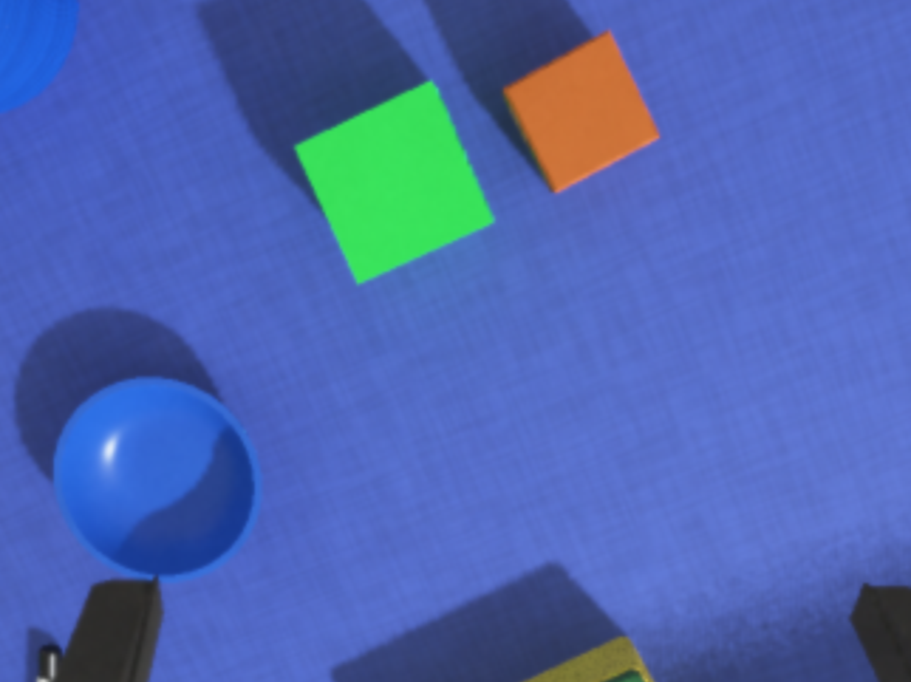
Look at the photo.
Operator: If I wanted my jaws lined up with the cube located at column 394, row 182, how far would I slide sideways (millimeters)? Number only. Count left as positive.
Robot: 12
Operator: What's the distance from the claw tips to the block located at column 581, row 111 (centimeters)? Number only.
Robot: 26.9
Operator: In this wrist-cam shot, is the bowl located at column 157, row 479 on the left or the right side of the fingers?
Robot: left
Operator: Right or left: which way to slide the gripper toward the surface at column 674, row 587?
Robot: right
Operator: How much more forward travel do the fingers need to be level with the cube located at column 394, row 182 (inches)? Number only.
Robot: 9.8
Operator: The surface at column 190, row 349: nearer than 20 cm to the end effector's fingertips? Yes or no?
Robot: No
